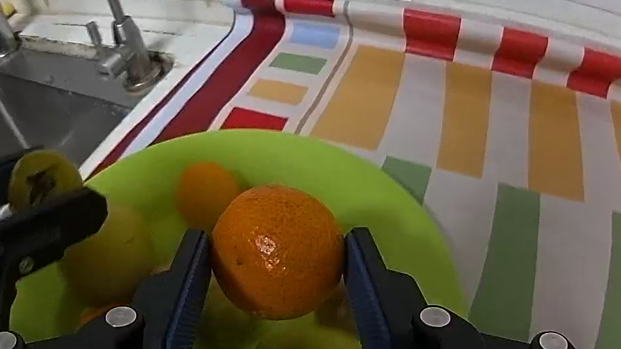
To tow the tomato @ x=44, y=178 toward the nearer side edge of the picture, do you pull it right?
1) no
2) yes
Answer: 1)
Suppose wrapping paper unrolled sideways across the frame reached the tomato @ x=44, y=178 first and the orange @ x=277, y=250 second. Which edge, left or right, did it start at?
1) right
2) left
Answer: 2)
